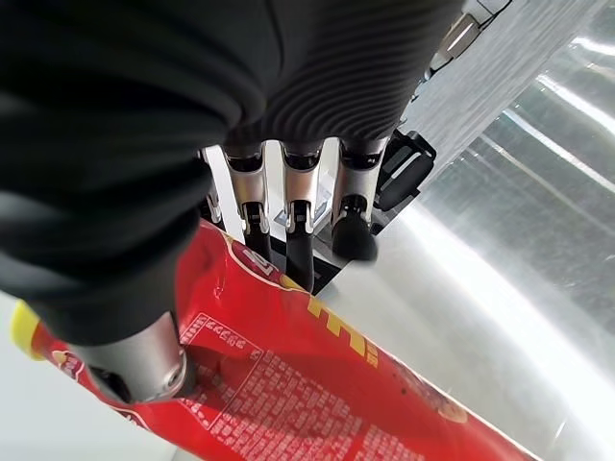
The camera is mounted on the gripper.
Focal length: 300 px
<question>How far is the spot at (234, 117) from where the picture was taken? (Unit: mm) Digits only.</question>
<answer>62</answer>
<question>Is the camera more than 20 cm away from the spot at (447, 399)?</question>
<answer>no</answer>
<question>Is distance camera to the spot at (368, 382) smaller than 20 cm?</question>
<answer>yes</answer>
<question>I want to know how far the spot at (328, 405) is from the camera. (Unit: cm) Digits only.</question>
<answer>10.3</answer>
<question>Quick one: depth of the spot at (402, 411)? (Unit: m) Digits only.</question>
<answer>0.108</answer>
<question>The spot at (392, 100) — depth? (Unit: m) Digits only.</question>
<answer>0.079</answer>
